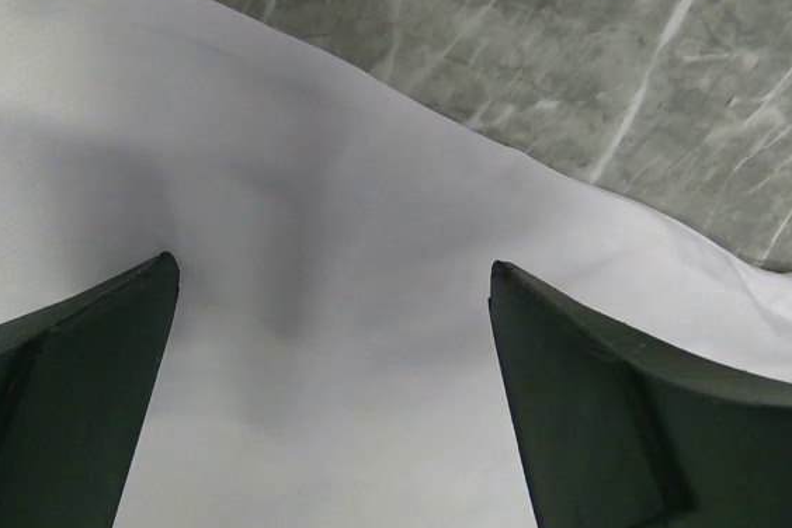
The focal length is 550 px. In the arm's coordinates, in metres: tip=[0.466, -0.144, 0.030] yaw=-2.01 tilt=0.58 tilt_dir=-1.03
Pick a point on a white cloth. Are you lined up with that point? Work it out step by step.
White cloth: at (106, 118)
Going straight down, the gripper lands at: (313, 244)
Gap right in the image: about -0.051 m
Gap up in the image: about 0.042 m
Image right, in the arm's axes = (cos(yaw), sin(yaw)) = (cos(-2.01), sin(-2.01)) = (-0.425, -0.905)
Image up, in the arm's axes = (-sin(yaw), cos(yaw)) = (0.905, -0.425)
Move = gap right * image right + gap up * image up = -0.051 * (-0.425, -0.905) + 0.042 * (0.905, -0.425) = (0.060, 0.028) m
New position = tip + move = (0.466, -0.144) + (0.060, 0.028) = (0.526, -0.116) m
Distance to move = sqrt(0.060^2 + 0.028^2) = 0.066 m
Lined up (within 0.02 m)? 0.066 >= 0.02, so no
